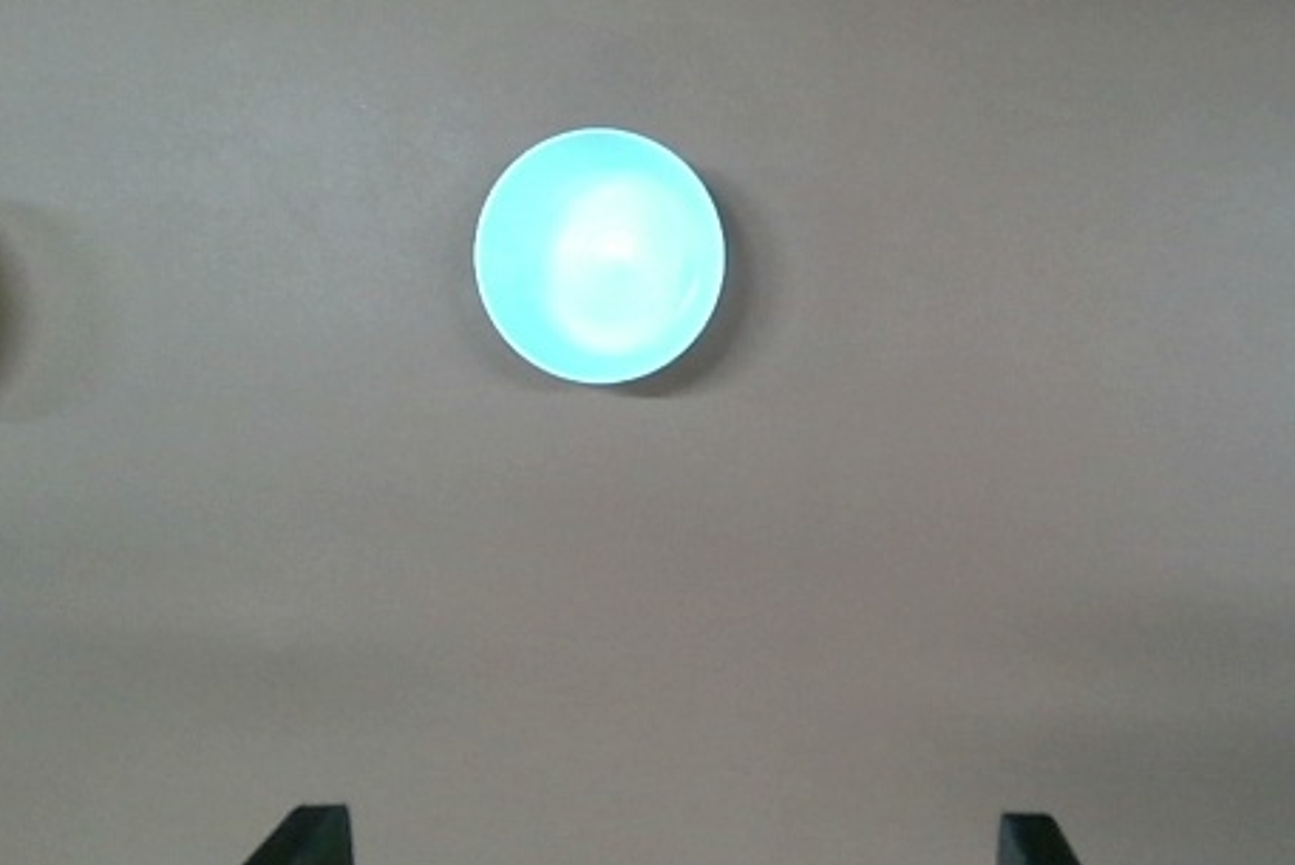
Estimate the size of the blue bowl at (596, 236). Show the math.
Actual span ≈ 12.2 cm
Edge pixels: (510, 166), (689, 345)
Apparent span = √((689 − 510)² + (345 − 166)²) = 253 px
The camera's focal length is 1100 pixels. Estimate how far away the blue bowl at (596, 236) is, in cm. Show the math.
Distance = focal length × actual span ÷ apparent span = 1100 × 12.2 ÷ 253 = 53.0 cm
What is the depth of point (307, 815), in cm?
14.4
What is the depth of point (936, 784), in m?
0.572
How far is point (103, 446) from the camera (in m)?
0.585
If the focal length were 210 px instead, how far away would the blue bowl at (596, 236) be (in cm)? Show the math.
Distance = focal length × actual span ÷ apparent span = 210 × 12.2 ÷ 253 = 10.1 cm
